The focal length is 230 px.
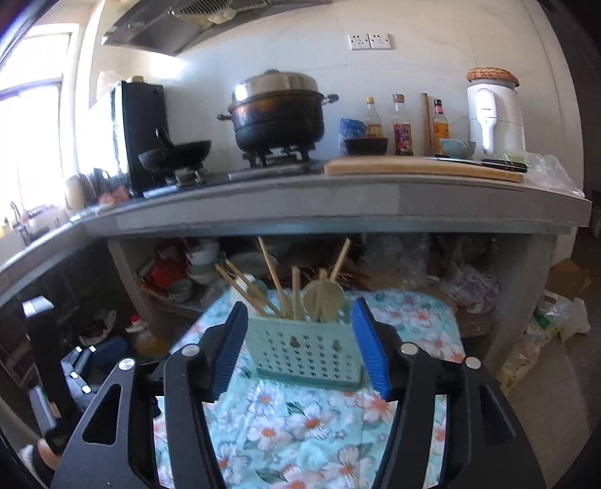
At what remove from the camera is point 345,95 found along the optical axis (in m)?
0.759

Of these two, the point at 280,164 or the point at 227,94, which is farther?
the point at 227,94

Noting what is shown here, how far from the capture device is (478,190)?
1.010ft

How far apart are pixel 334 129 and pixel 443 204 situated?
640 millimetres

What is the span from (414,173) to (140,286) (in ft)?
3.311

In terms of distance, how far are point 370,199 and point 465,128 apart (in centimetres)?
74.1

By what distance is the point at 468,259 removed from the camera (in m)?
0.572

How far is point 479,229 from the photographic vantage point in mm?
370

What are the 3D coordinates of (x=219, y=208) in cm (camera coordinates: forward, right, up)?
(45.7, -16.2, 8.4)

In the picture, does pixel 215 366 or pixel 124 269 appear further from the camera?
pixel 124 269

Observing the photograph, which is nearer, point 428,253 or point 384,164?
point 384,164

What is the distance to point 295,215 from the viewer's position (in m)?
0.422

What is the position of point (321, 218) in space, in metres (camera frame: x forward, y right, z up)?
(0.412, 0.043, 0.054)

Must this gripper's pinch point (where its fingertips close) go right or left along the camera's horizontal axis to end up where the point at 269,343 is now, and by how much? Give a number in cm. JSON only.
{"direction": "left", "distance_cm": 4.3}

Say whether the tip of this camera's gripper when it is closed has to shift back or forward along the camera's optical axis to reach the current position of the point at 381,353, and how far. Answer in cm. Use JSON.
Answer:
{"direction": "back", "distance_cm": 5.1}

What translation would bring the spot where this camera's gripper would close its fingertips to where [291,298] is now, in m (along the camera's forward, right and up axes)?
(0.223, -0.011, -0.041)

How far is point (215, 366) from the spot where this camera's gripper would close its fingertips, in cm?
6.1

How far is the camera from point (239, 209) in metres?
0.446

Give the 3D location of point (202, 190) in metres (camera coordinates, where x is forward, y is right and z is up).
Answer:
(0.480, -0.215, 0.131)

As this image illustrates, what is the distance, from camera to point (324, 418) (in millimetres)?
260

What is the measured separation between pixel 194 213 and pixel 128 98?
0.857 m

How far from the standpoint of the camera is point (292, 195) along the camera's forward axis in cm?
40.7

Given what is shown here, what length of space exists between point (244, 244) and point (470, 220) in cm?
92.8

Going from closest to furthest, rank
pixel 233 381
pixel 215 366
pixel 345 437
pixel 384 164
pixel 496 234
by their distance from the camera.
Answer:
pixel 215 366 → pixel 345 437 → pixel 233 381 → pixel 384 164 → pixel 496 234

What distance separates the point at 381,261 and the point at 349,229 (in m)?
0.237

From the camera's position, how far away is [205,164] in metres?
1.050

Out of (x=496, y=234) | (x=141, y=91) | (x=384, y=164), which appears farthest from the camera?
(x=141, y=91)
